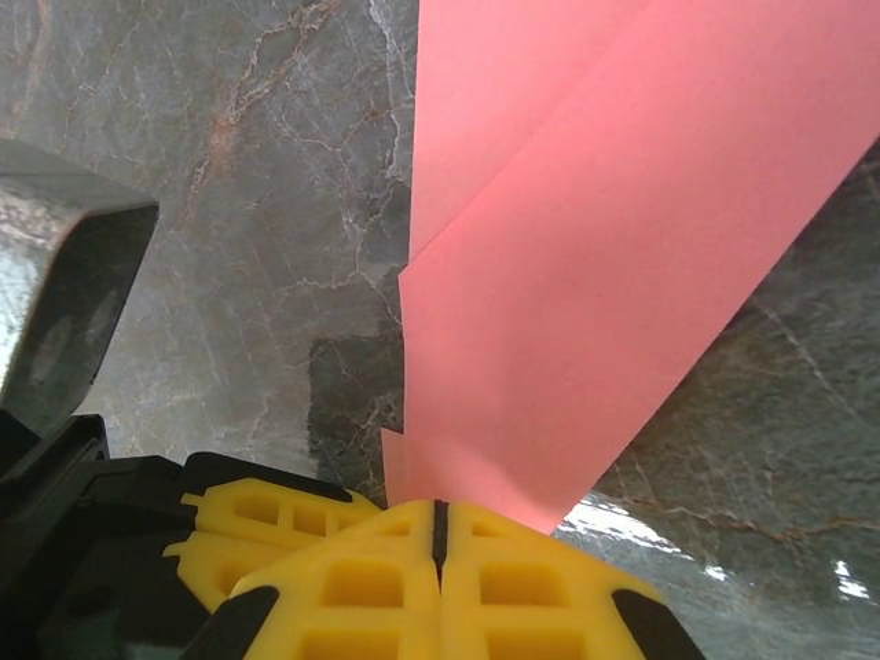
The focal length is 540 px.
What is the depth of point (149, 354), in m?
0.196
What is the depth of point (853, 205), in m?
0.068
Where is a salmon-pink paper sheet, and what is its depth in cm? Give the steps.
Pixel: (582, 281)
Edges: (514, 147), (726, 319)
Span in the image = √((726 − 514)² + (319 − 147)²) = 273 px
Actual span ≈ 4.4 cm
Depth = focal length × actual span ÷ span in the image = 540 × 4.4 ÷ 273 = 8.7 cm
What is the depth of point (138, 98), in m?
0.164
